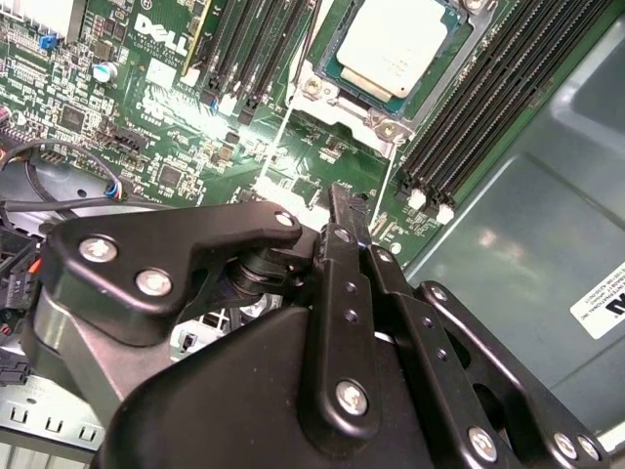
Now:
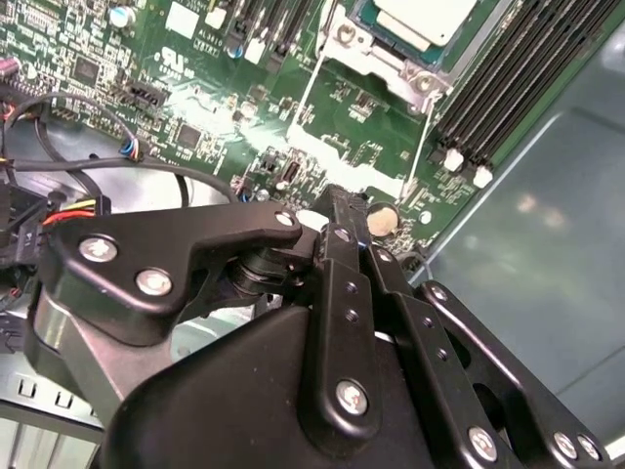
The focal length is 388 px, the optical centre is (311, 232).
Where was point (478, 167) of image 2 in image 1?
[440, 205]
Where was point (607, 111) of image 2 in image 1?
[553, 161]
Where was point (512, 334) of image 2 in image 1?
hidden
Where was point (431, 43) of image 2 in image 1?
[392, 95]
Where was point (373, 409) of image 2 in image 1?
on the gripper
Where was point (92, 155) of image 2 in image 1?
[80, 191]
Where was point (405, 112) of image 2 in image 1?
[372, 155]
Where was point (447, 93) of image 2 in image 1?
[410, 138]
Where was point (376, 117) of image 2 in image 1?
[345, 159]
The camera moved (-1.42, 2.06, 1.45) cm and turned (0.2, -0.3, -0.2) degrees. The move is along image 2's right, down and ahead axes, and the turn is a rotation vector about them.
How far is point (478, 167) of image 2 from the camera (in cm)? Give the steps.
Same point in image 1: (440, 205)
Lens distortion: small
Corrected for the turn = (440, 205) rotated by (-0.2, 0.3, 0.2) degrees = (442, 207)
Parallax in y = 207 - 167 = 40 px
Pixels from centre = 207 - 232 = -25 px
Depth = (focal length · move down - pixels from centre · move ahead) / parallax = (388 · 2.06 - (-25) · 1.45) / 40 = (799.28 - (-36.25)) / 40 = 835.53 / 40 = 20.9 cm
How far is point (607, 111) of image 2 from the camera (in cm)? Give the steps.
Same point in image 1: (553, 161)
Lens distortion: small
Corrected for the turn = (553, 161) rotated by (-0.2, 0.3, 0.2) degrees = (556, 163)
Parallax in y = 163 - 111 = 52 px
Pixels from centre = 163 - 232 = -69 px
Depth = (focal length · move down - pixels from centre · move ahead) / parallax = (388 · 2.06 - (-69) · 1.45) / 52 = (799.28 - (-100.05)) / 52 = 899.33 / 52 = 17.3 cm
